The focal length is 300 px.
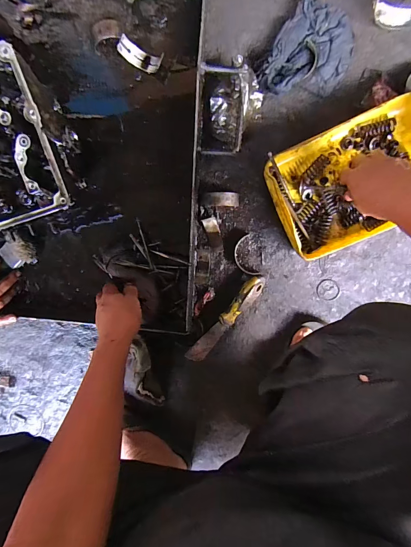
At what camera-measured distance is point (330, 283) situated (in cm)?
54.6

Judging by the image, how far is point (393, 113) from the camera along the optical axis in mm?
495

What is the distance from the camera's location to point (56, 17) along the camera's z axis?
510 mm

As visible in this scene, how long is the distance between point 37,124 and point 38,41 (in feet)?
0.746

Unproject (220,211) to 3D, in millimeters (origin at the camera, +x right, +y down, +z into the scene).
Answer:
(28, -112, 546)

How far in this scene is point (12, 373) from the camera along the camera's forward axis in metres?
0.621

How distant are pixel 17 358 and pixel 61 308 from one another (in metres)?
0.155

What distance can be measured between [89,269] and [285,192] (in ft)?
1.249

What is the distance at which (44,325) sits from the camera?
60.4 cm

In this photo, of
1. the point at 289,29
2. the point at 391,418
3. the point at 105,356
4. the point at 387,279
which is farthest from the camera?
the point at 387,279

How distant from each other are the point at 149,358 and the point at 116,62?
1.685 ft

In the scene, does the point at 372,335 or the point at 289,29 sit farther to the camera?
the point at 289,29

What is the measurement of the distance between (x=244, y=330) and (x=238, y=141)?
1.081ft

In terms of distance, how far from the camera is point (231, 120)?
503 mm

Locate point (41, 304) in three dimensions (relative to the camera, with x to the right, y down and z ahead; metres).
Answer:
(-0.312, 0.060, 0.578)

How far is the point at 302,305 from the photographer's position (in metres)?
0.555

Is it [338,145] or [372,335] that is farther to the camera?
[338,145]

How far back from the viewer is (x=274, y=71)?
0.495m

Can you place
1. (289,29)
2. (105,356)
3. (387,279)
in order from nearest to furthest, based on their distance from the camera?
(105,356)
(289,29)
(387,279)

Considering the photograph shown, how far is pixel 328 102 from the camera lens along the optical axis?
509mm

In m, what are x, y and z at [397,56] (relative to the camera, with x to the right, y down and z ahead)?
(0.309, -0.350, 0.490)

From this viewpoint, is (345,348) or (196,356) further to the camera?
(196,356)

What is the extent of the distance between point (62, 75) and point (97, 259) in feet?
1.107
